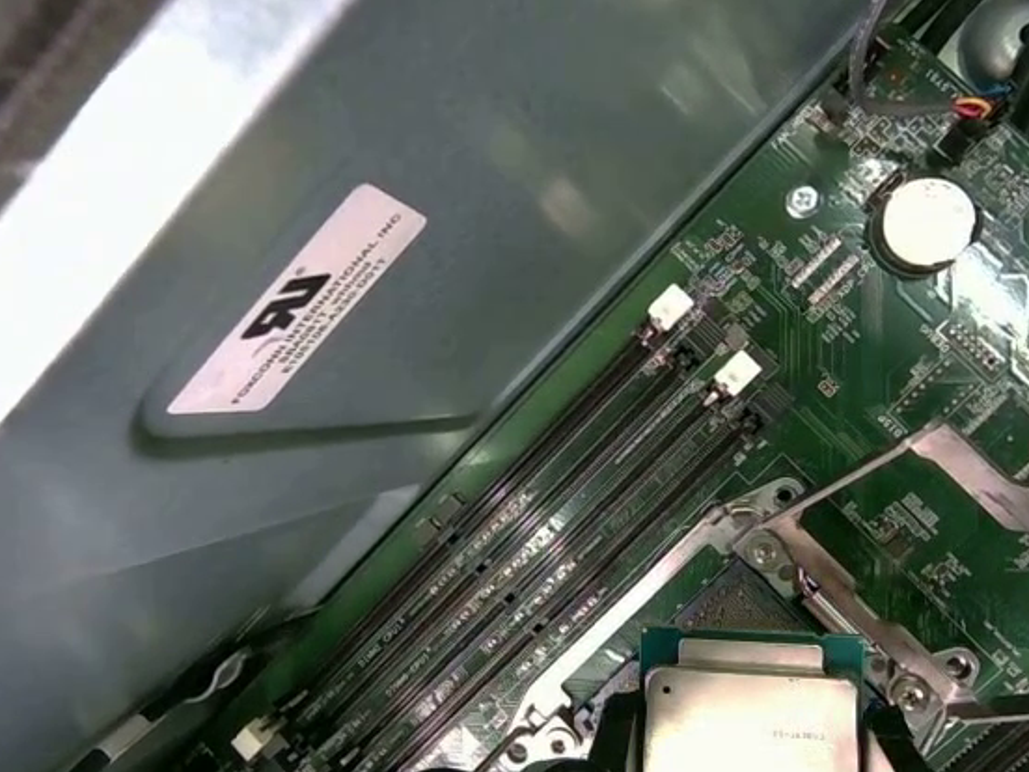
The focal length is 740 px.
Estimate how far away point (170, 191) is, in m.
0.035
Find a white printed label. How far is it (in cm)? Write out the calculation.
Pixel: (373, 228)
Edges: (210, 413), (396, 201)
Size in pixels = √((396 − 210)² + (413 − 201)²) = 282 px
True size ≈ 2.9 cm
Distance = focal length × true size ÷ size in pixels = 740 × 2.9 ÷ 282 = 7.6 cm
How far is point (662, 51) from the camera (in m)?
0.095
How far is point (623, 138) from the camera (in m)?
0.109
